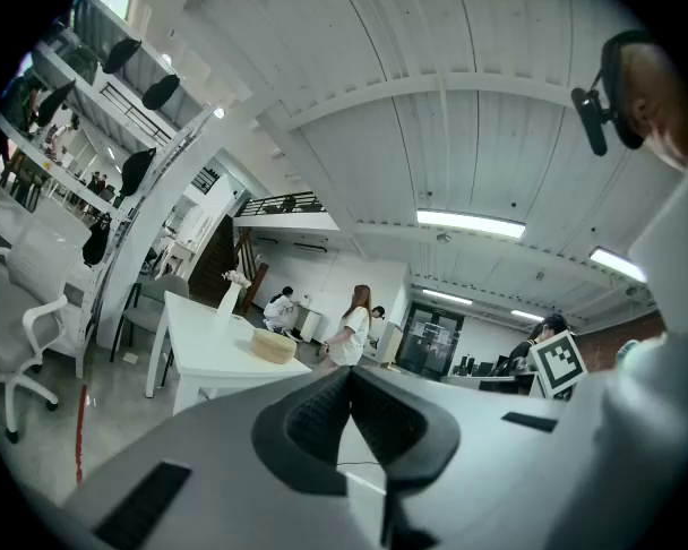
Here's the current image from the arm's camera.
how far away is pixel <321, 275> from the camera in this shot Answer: 4.39 metres
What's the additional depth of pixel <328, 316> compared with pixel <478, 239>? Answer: 1.72 metres
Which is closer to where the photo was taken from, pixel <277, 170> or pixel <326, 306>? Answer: pixel <326, 306>
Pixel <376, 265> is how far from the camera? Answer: 3.99 metres
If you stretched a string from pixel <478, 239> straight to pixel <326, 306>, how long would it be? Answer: 3.27 metres
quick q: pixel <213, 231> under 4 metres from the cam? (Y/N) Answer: Y
